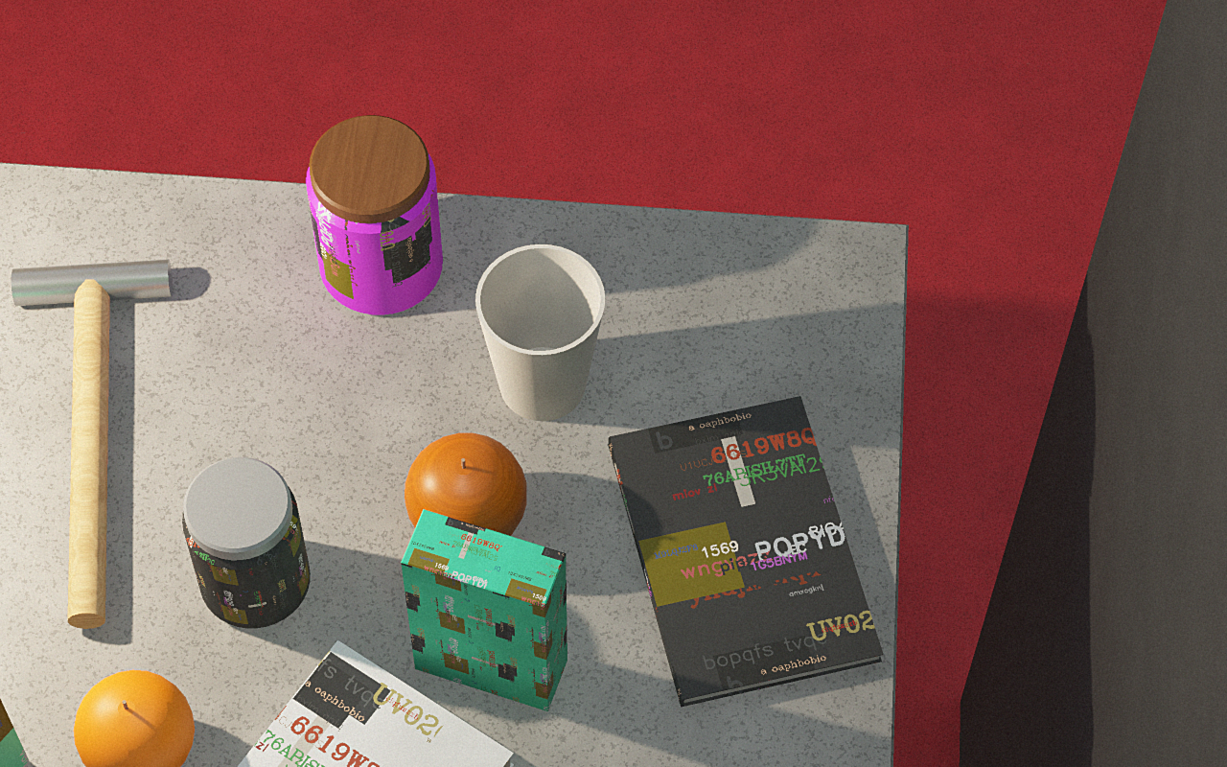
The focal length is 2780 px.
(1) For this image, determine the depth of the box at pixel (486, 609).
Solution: about 5.6 ft
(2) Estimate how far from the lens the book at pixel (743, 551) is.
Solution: about 6.2 ft
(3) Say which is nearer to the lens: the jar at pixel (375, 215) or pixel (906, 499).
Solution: the jar at pixel (375, 215)
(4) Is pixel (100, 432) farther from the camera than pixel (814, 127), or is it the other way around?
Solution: pixel (814, 127)
